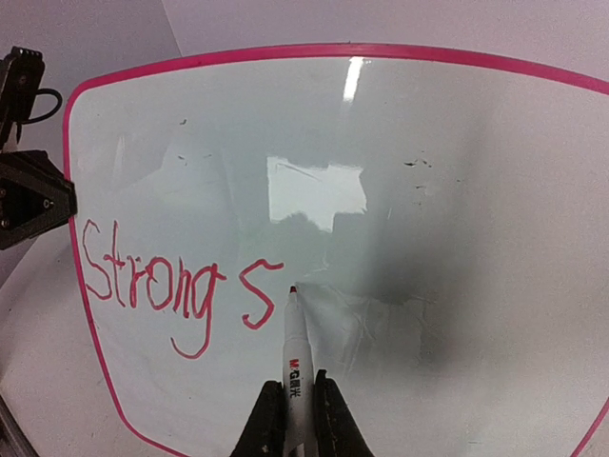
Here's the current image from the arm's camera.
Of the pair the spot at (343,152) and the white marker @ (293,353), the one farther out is the spot at (343,152).
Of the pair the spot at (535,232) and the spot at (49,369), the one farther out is the spot at (49,369).
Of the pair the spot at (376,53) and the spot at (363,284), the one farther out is the spot at (363,284).
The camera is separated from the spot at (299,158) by 5 in.
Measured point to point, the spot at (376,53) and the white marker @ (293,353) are 5 in apart.
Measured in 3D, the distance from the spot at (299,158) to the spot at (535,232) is 4 in.
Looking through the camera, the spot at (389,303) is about 6 in away.
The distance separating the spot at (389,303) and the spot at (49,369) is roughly 17 in.
